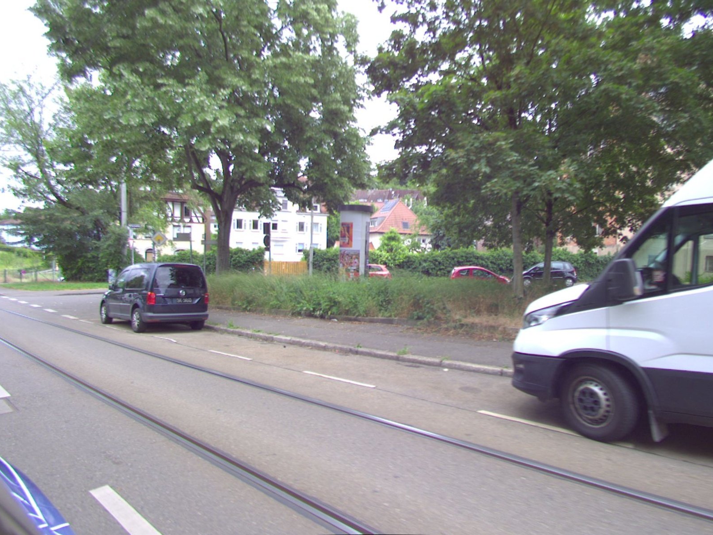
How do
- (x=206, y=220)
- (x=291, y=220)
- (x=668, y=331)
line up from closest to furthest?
(x=668, y=331) → (x=206, y=220) → (x=291, y=220)

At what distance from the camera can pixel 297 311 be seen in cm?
1332

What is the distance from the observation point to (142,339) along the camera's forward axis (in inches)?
406

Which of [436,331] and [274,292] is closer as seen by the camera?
[436,331]

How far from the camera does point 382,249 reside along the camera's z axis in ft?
111

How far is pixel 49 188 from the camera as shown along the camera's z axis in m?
34.2

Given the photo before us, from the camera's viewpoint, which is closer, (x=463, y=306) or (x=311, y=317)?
(x=463, y=306)

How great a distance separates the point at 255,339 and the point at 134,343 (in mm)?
2606

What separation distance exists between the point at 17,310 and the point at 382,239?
22408 mm

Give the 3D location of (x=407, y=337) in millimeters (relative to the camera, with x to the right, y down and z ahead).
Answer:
(1099, 1444, 9428)

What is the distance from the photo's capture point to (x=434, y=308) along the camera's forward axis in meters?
10.6

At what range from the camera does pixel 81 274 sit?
1507 inches

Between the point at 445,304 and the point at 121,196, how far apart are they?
35554mm

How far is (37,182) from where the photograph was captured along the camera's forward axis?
34519mm

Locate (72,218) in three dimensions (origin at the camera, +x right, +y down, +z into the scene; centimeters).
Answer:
(-2165, -367, 3501)

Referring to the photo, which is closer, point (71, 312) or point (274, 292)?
point (274, 292)

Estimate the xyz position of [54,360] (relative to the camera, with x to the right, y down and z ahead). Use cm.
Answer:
(-517, 154, 788)

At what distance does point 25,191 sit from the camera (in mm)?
36755

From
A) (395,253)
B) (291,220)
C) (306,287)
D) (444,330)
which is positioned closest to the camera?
(444,330)

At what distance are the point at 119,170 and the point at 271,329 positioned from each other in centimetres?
1120

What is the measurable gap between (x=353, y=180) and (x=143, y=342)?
34.9 feet

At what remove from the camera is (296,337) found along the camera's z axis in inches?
414

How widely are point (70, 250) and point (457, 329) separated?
39.3 metres
